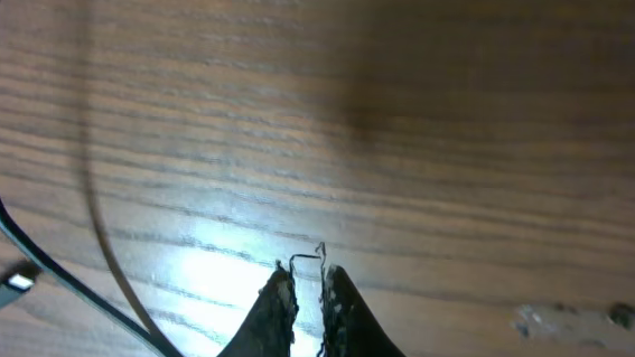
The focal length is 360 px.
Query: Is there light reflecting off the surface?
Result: Yes, there's a bright glare on it.
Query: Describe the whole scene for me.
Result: A brown wood-grain surface fills the view, with a bright patch of glare toward the lower left. Two dark gripper tips with ragged, stringy ends poke in from the bottom edge, and a dark cable-like strand curves down the left side. A blurry pale and dark object sits near the lower right corner.
Query: Is the surface at (335, 337) in excess of 60 mm from the lens? (Y/N)
Result: Y.
Query: Tell me how far into the scene the point at (13, 281) sits, measured from the camera.
Result: I'd say 157 mm.
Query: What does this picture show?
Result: A close-up wrist-camera view of a brown wood-grain surface, with dark gripper tips at the bottom, a cable-like strand at left and a small blurry object at lower right.
Query: For this image, is the camera closer to the surface at (299, 340) or not, when compared with the surface at (206, 59)? (Y/N)
Result: N.
